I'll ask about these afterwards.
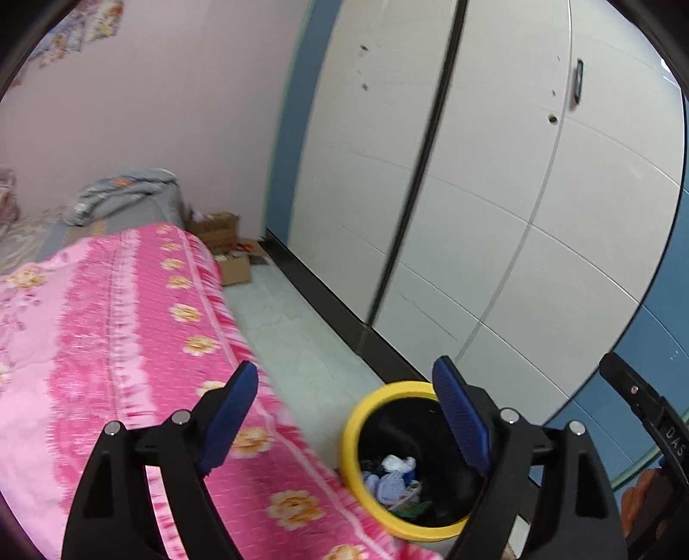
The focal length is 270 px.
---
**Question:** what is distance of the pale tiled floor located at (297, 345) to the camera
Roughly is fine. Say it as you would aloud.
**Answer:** One hundred nineteen centimetres.

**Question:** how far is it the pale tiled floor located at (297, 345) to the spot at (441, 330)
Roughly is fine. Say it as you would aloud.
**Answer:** Sixty-six centimetres.

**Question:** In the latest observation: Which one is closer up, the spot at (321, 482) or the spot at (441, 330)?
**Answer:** The spot at (321, 482).

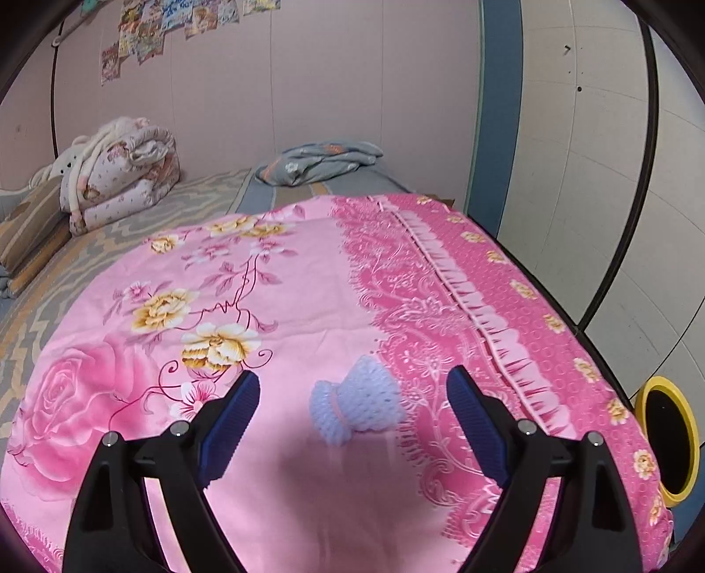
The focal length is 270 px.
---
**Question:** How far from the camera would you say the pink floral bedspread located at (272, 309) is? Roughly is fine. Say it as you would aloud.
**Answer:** Thirty-four centimetres.

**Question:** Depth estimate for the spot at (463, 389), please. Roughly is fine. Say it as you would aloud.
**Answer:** Ten centimetres.

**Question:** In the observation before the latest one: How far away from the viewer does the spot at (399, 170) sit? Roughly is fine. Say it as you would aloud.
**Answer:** Eighty-two centimetres.

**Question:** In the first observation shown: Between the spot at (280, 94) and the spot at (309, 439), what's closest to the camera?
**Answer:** The spot at (309, 439).

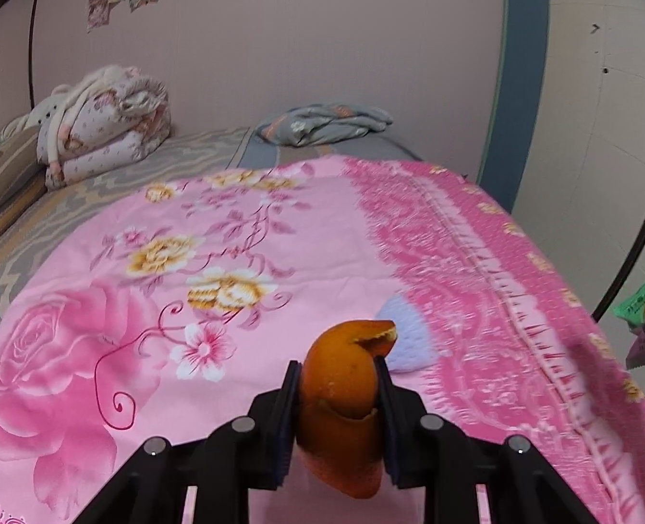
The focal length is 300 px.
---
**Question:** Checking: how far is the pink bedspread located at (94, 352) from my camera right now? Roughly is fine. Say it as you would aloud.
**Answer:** Twenty-two centimetres.

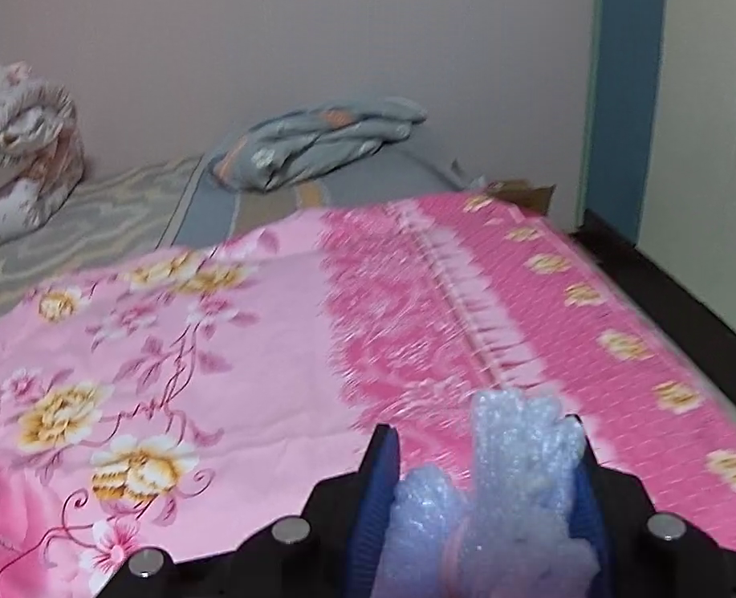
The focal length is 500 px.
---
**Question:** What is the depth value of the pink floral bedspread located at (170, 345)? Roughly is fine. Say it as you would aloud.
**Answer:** Fifty centimetres.

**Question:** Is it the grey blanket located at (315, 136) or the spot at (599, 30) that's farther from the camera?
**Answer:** The spot at (599, 30).

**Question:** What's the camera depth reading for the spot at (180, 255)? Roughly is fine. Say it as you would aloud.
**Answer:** Seventy-four centimetres.

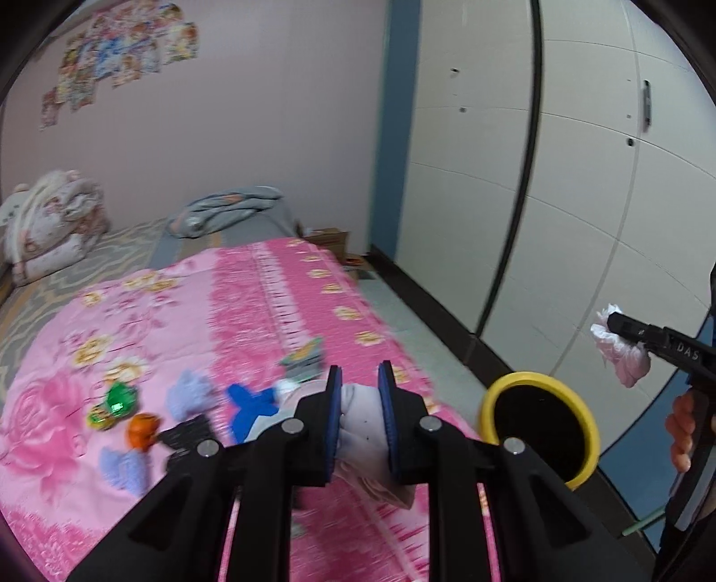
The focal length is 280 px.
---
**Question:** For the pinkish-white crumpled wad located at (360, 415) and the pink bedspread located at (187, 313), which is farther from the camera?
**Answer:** The pink bedspread.

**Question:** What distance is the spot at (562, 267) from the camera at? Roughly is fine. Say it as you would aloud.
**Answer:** Sixty-nine centimetres.

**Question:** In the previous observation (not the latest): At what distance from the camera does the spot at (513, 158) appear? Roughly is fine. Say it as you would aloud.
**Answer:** One hundred sixty-six centimetres.

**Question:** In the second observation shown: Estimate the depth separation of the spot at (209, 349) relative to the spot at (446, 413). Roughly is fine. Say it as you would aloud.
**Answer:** Five centimetres.

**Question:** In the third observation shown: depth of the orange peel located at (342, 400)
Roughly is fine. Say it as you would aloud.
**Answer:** Eight centimetres.

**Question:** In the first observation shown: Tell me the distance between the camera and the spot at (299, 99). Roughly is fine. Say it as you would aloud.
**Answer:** One hundred eighteen centimetres.

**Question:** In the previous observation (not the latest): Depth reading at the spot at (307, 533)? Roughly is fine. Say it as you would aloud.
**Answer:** Eight centimetres.

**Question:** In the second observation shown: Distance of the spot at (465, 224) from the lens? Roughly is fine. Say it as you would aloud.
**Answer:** Fifty-six centimetres.

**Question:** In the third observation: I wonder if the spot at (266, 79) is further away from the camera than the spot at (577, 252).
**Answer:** Yep.

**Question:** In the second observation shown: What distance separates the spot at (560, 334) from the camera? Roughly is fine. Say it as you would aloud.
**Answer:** Thirty centimetres.

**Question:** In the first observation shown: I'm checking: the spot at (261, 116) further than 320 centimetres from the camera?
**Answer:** Nope.

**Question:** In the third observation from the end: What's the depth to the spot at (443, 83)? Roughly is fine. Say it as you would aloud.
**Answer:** One hundred thirty centimetres.

